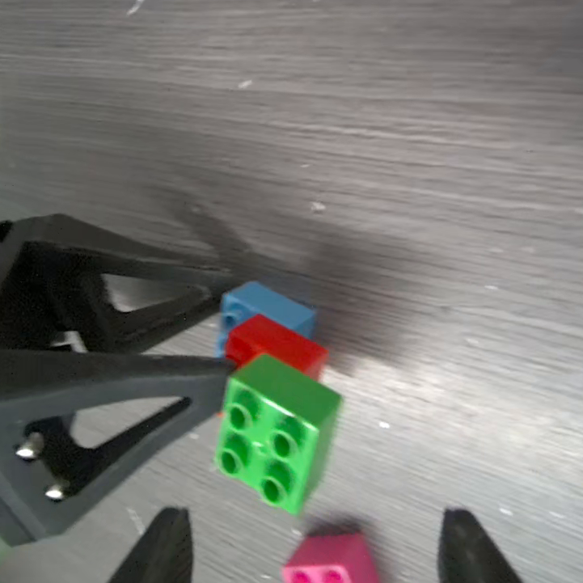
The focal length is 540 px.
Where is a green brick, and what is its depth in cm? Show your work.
Location: (282, 407)
Endpoints: (247, 483), (302, 374)
Span in pixels = sqrt((302 - 247)^2 + (483 - 374)^2) = 122 px
Actual span: about 3.6 cm
Depth = focal length * actual span / span in pixels = 540 * 3.6 / 122 = 15.9 cm
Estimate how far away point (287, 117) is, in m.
0.208
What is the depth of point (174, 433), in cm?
17.6
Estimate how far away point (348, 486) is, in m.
0.226
